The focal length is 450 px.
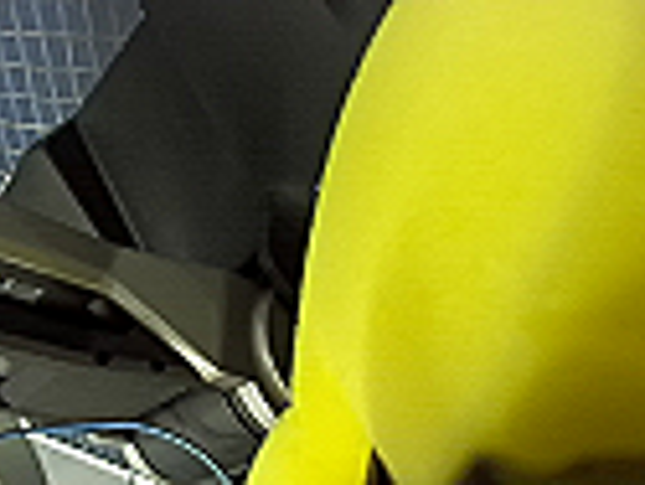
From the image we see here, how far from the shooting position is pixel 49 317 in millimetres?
261

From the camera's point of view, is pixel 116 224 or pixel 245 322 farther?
pixel 116 224

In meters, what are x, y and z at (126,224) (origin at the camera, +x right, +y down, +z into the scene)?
(-0.202, -0.019, 0.476)

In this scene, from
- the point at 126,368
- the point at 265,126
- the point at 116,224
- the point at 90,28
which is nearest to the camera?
the point at 126,368

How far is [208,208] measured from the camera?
16.31 inches

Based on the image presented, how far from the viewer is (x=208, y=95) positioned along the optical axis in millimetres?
365

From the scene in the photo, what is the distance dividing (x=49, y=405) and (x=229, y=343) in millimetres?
127

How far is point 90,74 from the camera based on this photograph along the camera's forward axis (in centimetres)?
76.3

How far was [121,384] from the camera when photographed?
283 millimetres

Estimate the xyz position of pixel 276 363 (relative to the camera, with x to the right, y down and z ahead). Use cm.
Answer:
(-2.9, 7.8, 29.2)

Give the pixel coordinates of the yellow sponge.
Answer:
(570, 224)

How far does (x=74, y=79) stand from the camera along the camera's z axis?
0.78 metres

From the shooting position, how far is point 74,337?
0.26m

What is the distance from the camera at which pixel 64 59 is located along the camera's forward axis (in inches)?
30.38

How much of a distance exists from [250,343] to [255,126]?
0.16 metres

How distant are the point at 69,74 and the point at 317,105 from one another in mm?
660

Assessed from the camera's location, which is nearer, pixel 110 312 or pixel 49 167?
pixel 110 312

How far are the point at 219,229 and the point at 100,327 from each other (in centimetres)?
15.4
